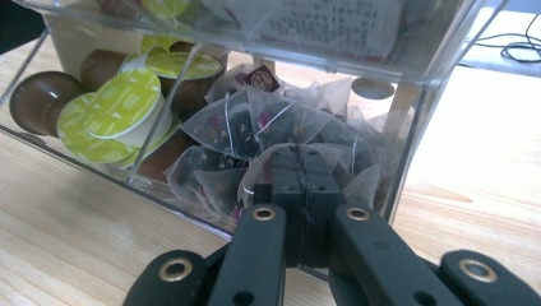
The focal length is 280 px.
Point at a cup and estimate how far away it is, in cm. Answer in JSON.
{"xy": [47, 89], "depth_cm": 19.8}
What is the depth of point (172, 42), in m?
0.231
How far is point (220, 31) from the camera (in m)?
0.136
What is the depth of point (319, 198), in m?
0.079
